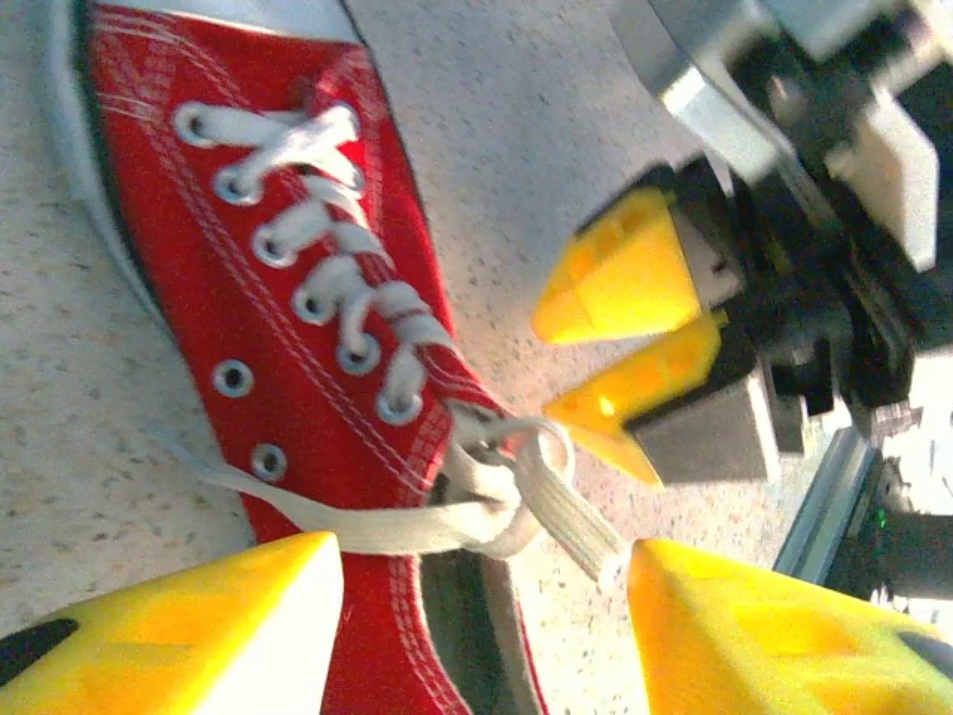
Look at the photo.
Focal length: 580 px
What's the distance from my viewpoint to the shoe at [230, 142]? (in millimeters) 129 mm
What left-right shift would put the TCP in line with the shoe at [230, 142]? (in millimeters) 58 mm to the left
